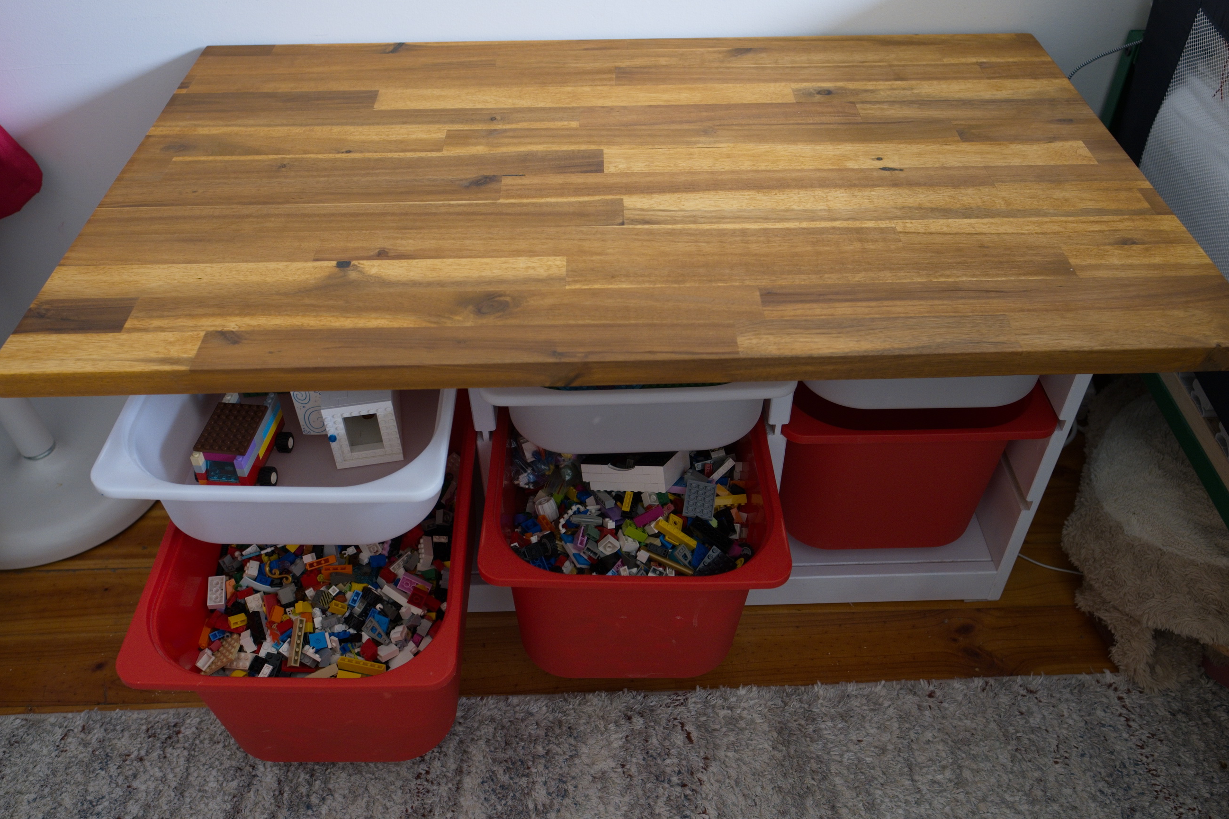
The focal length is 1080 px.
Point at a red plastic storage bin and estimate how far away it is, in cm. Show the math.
Position in the image: (307, 703)
Edge pixels: (117, 666), (458, 654)
Size in pixels = √((458 - 117)² + (666 - 654)²) = 341 px
Real size ≈ 31.7 cm
Depth = focal length · real size / size in pixels = 1080 · 31.7 / 341 = 100.4 cm
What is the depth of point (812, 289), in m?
0.890
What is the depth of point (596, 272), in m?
0.906
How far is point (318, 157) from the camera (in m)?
1.038
